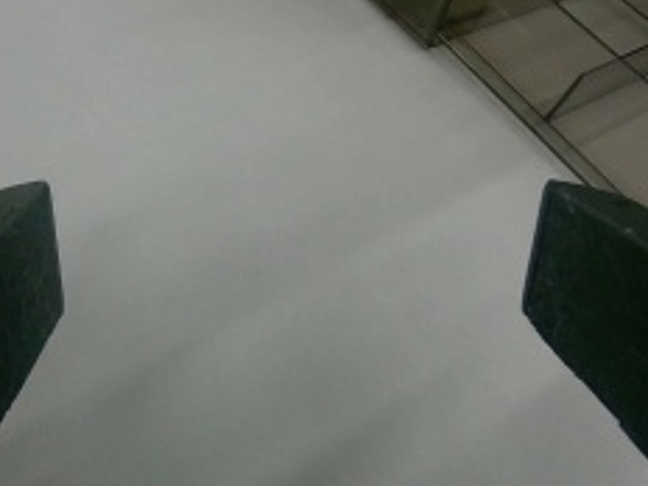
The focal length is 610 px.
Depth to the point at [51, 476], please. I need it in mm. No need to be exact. 104
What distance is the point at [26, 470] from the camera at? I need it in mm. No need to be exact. 103
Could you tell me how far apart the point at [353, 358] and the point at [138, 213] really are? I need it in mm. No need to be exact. 59
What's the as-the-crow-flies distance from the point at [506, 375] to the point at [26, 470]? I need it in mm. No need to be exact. 98
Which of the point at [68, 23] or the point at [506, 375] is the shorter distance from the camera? point at [506, 375]
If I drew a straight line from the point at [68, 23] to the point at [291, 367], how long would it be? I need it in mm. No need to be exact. 120
